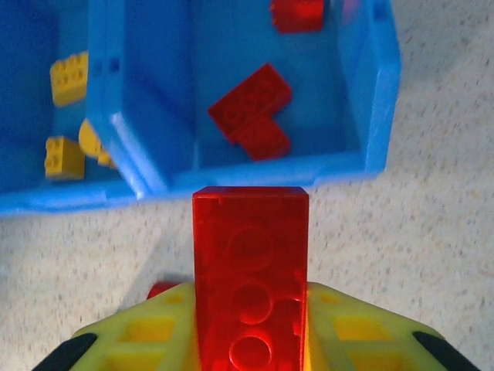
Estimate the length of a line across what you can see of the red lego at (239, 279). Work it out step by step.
Real size ≈ 2.8 cm
Endpoints: (195, 279), (306, 279)
Size in pixels = 306 − 195 = 111 px
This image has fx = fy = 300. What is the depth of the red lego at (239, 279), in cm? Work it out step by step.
Depth = focal length × real size ÷ size in pixels = 300 × 2.8 ÷ 111 = 7.6 cm
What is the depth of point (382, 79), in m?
0.140
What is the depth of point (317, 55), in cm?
25.8
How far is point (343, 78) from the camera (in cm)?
23.2
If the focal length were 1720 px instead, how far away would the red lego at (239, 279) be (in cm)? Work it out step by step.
Depth = focal length × real size ÷ size in pixels = 1720 × 2.8 ÷ 111 = 43.4 cm
